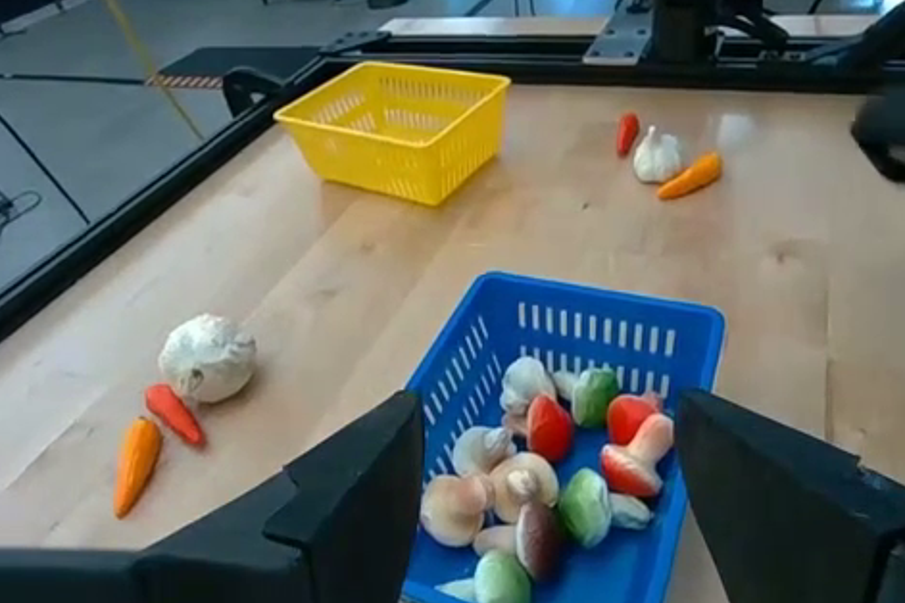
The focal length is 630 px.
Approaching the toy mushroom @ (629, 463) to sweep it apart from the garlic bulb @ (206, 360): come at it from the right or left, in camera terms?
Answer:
left
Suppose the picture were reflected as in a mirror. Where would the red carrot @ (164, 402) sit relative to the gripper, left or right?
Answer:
right
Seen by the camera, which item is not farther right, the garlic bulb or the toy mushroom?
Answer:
the garlic bulb
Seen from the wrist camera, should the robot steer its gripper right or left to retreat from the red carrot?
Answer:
right
